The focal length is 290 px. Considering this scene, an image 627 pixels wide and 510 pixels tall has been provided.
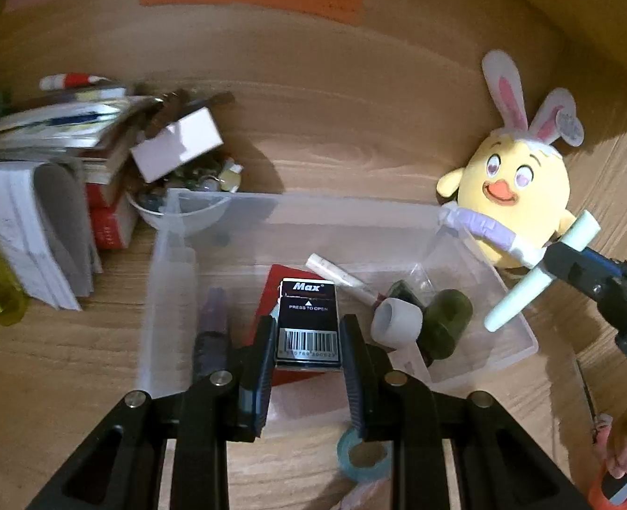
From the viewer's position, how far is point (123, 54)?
177 millimetres

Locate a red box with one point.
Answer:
(282, 273)

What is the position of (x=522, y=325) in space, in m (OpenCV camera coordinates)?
(0.164, 0.056, 0.178)

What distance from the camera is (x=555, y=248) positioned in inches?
4.74

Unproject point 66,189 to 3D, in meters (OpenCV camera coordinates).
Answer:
(-0.167, -0.044, 0.138)

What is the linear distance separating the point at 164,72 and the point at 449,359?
1.241ft

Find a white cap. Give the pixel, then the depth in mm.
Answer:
(396, 323), 200 mm

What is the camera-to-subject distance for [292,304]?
5.10 inches

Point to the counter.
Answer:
(52, 370)

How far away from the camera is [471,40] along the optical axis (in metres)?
0.232

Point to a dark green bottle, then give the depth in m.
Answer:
[448, 319], 0.211 m

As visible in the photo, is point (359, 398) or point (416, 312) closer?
point (359, 398)

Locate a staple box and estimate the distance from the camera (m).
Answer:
(308, 323), 0.122 m

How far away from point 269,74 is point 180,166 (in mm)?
124

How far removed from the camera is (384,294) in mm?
268

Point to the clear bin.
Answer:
(474,248)

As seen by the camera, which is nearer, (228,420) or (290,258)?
(228,420)

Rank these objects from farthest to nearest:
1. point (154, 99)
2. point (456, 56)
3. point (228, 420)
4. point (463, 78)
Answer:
point (463, 78)
point (456, 56)
point (154, 99)
point (228, 420)

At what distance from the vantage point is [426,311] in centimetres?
21.9

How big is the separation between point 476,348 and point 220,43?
0.364 metres

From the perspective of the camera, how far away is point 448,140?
337mm

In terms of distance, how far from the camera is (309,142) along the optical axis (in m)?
0.306

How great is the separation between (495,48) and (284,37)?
10.36 inches
